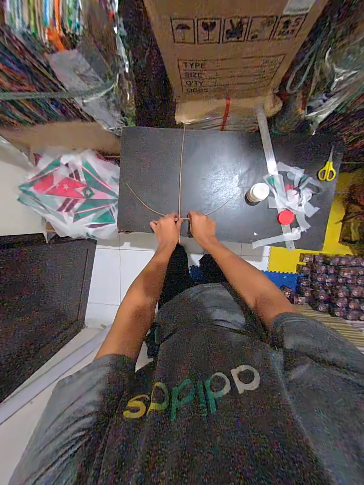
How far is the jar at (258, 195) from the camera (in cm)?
62.7
